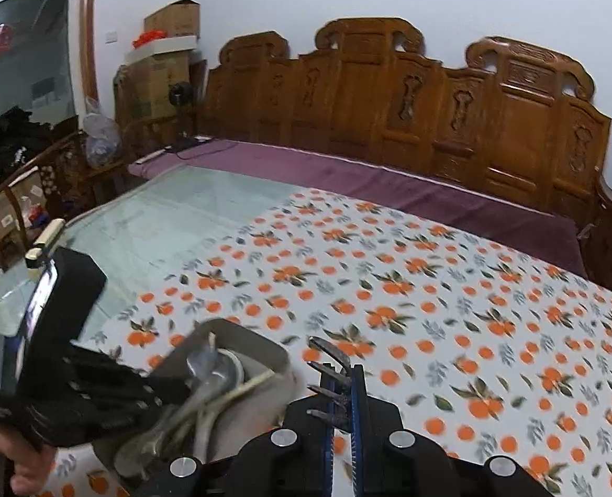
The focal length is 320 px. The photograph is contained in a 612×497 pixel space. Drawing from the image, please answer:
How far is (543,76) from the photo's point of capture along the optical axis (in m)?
0.831

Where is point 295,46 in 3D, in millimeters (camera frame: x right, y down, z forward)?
(-83, -1056, 1443)

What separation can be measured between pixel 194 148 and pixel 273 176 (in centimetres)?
73.3

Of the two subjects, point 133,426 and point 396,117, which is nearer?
point 133,426

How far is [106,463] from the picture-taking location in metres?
0.204

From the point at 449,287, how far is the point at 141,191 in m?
0.875

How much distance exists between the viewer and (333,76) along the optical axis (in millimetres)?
1348

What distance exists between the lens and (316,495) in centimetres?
6.2

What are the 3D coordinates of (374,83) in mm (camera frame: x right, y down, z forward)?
(273, -724, 1250)

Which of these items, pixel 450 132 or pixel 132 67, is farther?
pixel 132 67

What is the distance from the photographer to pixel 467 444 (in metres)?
0.250

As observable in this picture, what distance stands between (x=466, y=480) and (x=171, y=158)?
1725 mm

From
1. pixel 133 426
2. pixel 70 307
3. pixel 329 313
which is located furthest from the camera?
pixel 329 313

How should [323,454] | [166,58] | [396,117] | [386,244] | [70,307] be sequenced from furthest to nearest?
[166,58] > [396,117] > [386,244] > [70,307] > [323,454]

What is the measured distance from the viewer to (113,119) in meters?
1.773

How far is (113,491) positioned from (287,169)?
3.918 feet

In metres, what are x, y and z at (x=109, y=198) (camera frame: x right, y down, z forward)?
(-1.185, -0.342, 1.669)

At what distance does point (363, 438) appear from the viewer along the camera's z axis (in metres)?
0.073

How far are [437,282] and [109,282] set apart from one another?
57.2 centimetres

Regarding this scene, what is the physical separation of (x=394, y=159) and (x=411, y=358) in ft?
3.534

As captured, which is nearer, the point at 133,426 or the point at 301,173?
the point at 133,426

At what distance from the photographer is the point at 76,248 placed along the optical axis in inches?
25.14

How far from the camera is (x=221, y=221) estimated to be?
67.2 centimetres
